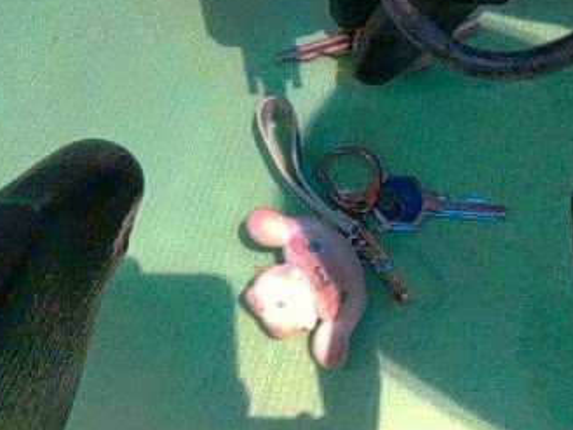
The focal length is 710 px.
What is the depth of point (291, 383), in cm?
21.8
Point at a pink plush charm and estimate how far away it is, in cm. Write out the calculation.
Pixel: (293, 291)
Endpoints: (246, 286), (366, 292)
Size in pixels = sqrt((366 - 246)**2 + (292 - 286)**2) = 120 px
True size ~ 3.7 cm
Depth = focal length * true size / size in pixels = 710 * 3.7 / 120 = 21.9 cm
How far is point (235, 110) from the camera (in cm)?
26.6
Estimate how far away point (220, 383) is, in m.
0.22
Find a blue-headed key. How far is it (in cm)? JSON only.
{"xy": [403, 206], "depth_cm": 24.1}
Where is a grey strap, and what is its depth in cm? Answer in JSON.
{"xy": [277, 138], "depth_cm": 25.7}
